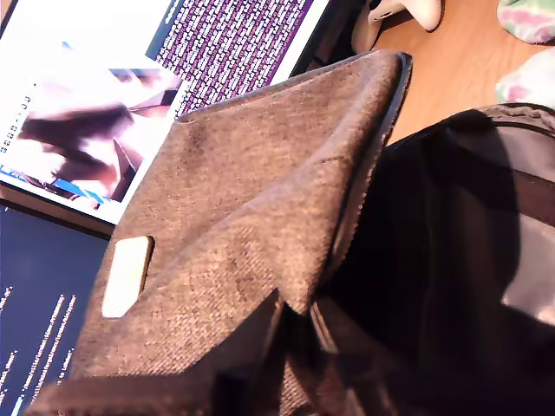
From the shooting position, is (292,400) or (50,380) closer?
(292,400)

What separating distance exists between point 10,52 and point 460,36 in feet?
1.713

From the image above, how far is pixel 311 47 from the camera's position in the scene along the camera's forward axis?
1.752ft

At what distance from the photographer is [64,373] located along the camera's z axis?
0.460 m

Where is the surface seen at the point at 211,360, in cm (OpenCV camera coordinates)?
(-1.6, 3.2, 8.5)

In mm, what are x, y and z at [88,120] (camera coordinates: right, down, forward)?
(-233, -110, 472)

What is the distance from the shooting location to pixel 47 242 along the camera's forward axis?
1.576ft

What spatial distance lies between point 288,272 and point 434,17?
52.9 centimetres

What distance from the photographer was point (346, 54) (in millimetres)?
660

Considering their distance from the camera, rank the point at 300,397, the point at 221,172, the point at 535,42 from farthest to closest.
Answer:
the point at 535,42
the point at 221,172
the point at 300,397

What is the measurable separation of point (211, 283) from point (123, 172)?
0.423 meters

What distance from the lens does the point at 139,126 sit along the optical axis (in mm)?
494

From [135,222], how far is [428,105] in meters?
0.397

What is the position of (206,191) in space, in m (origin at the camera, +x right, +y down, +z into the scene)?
(-0.042, -0.011, 0.215)

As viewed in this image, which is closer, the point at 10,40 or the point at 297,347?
the point at 297,347

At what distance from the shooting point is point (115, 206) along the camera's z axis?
1.689ft

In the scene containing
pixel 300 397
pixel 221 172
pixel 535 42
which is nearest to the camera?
pixel 300 397

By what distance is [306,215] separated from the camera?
4.83 inches

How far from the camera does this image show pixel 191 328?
127 mm

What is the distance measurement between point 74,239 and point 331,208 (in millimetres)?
470

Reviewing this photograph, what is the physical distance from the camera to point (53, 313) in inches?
18.39

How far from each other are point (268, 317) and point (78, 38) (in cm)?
46.2

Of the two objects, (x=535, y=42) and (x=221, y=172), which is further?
(x=535, y=42)
